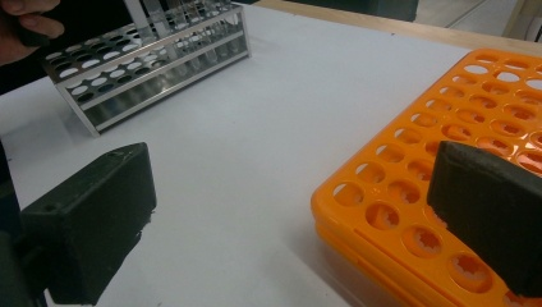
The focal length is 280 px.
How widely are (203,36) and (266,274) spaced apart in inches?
12.33

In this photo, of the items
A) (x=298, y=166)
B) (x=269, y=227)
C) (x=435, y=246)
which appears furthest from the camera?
(x=298, y=166)

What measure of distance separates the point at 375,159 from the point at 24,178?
0.349 metres

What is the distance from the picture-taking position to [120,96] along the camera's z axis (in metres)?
0.336

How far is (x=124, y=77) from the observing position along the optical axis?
335 mm

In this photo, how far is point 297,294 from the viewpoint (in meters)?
0.174

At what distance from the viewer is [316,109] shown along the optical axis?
1.012 ft

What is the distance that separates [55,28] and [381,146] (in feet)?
1.222

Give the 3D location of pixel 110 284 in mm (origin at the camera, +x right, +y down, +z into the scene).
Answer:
(-114, 93, 196)

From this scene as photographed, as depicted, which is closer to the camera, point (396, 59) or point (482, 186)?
point (482, 186)

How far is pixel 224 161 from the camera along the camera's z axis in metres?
0.270

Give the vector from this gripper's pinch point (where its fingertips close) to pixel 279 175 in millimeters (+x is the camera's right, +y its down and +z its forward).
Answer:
(-1, 13, 134)

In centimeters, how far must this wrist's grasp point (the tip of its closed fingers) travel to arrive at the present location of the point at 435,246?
8.8

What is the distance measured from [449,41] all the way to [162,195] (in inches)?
17.79

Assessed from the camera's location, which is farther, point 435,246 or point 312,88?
point 312,88

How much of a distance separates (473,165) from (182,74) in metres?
0.365

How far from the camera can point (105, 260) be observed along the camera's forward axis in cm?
6.6

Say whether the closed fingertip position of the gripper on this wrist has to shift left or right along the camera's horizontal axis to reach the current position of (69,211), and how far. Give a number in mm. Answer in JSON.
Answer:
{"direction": "left", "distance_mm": 50}

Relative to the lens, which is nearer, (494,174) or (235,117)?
(494,174)

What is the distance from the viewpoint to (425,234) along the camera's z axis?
143 mm

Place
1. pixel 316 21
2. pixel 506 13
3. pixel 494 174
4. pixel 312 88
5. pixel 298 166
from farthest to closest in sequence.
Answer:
pixel 506 13, pixel 316 21, pixel 312 88, pixel 298 166, pixel 494 174

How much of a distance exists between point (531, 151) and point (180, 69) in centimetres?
36.0

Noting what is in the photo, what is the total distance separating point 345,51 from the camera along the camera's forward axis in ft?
1.291

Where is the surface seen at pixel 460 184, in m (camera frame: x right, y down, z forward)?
(0.049, 0.008, 0.070)

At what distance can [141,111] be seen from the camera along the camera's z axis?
35.4 centimetres

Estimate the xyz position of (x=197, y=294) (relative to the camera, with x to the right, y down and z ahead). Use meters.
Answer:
(-0.048, 0.093, 0.183)

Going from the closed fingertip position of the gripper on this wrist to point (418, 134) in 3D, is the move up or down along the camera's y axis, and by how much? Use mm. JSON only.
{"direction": "up", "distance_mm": 19}
